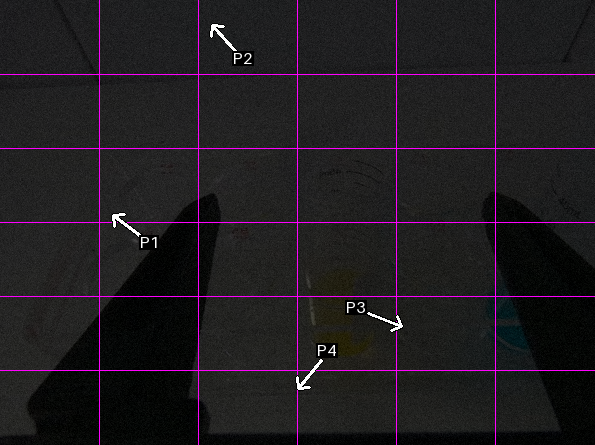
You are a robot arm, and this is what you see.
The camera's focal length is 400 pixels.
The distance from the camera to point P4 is 187mm.
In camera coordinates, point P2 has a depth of 316mm.
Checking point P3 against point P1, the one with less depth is point P3.
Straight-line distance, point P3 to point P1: 191mm.
